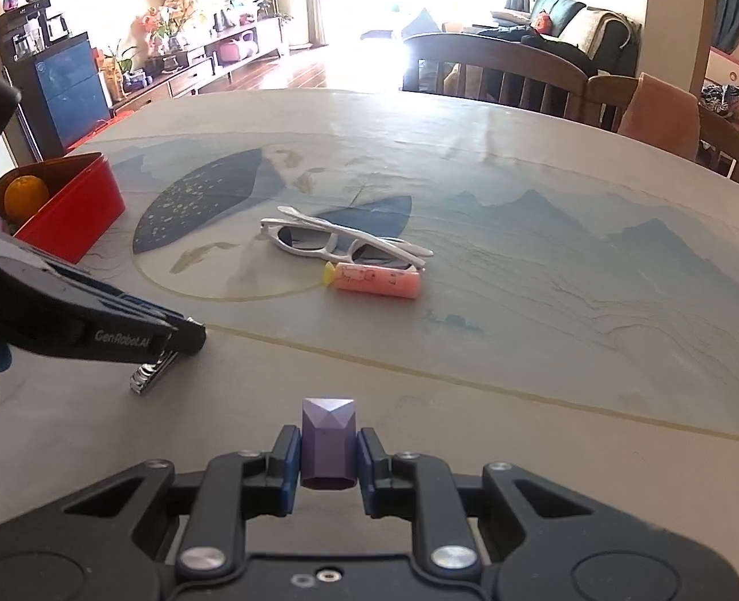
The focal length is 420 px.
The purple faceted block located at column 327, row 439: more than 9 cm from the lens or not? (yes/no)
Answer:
Yes
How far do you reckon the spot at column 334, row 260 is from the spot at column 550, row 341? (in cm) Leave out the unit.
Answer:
15.1
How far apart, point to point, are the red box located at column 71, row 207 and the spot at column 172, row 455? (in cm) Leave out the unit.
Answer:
24.5
